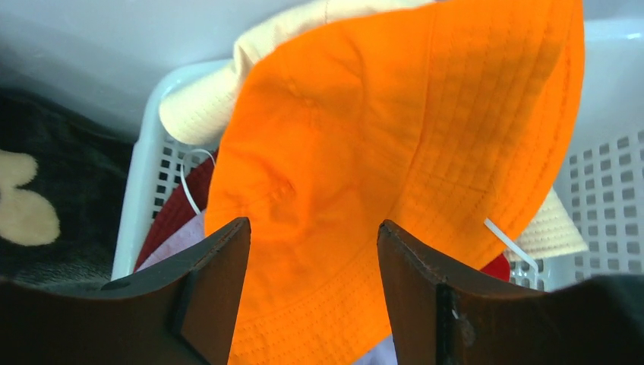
Does the gripper move toward the maroon hat at 177,211 when it travels right?
Options: No | Yes

No

To widen the gripper's gap from the cream hat at 204,106, is a move to the left or to the right needed?
Options: right | left

right

Relative to the photo, should the maroon hat at 177,211 be pushed down or up so it arrives at the cream hat at 204,106?
Options: down | up

up

In the direction the gripper is pointing, would moving 4 centimetres leave the fingertips short of the maroon hat at 177,211?
Options: Yes | No

Yes

